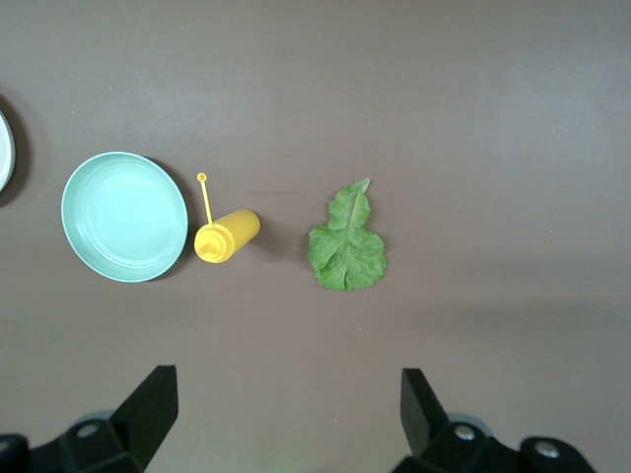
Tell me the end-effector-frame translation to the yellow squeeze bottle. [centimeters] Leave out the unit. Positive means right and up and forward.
[-9.8, +2.7, +27.6]
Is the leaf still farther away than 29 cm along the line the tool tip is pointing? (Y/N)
Y
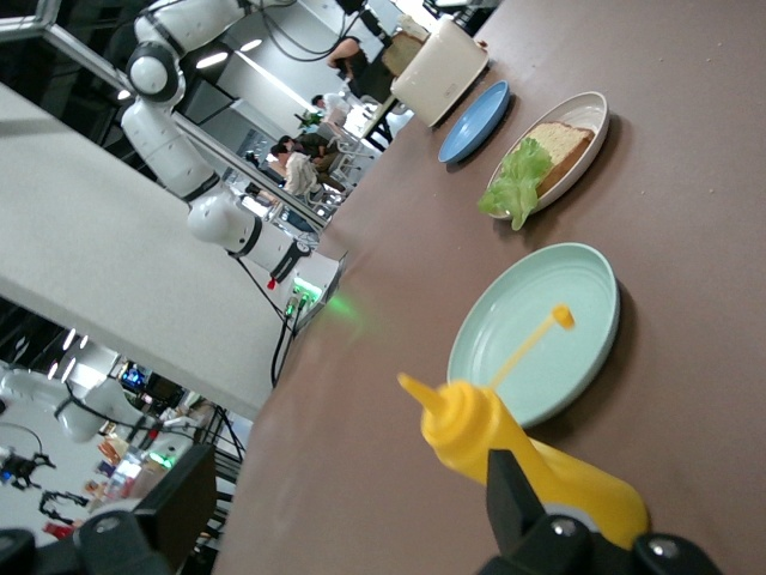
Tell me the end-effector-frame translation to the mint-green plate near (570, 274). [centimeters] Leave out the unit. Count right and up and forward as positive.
[+19.3, +4.0, +29.2]
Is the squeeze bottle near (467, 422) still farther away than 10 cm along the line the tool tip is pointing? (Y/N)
N
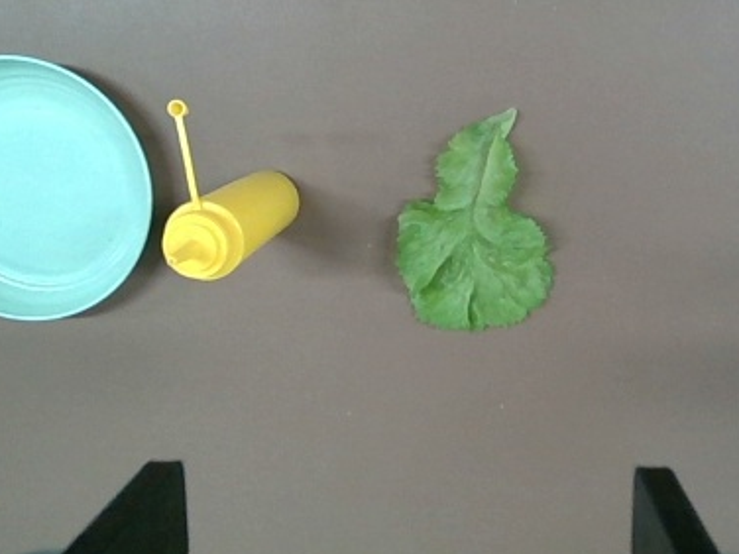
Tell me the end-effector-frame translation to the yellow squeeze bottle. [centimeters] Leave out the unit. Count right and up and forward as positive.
[-12.9, +1.4, +27.2]
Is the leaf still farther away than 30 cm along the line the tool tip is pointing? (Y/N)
Y
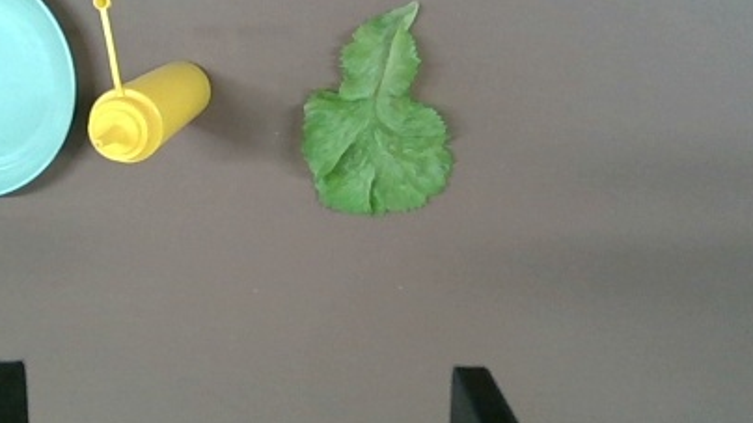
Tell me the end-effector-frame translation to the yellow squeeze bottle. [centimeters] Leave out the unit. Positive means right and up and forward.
[-7.7, +3.4, +28.9]
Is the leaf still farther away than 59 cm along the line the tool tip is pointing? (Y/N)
N
